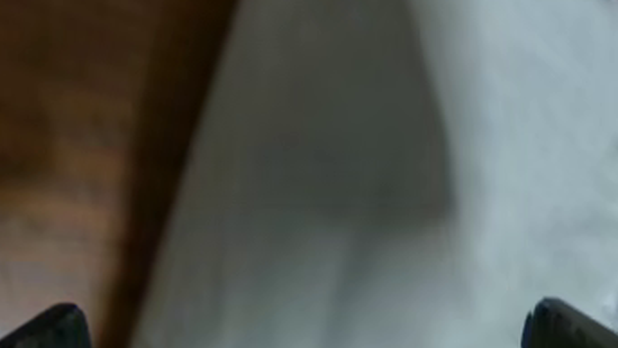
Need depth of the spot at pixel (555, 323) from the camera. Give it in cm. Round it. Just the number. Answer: 9
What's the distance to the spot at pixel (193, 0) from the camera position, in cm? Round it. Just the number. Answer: 14
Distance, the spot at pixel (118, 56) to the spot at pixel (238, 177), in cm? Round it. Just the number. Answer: 4
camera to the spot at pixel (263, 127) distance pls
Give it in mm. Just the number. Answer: 148
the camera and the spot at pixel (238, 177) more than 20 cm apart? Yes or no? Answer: no
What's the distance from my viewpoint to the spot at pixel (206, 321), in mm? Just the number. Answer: 148
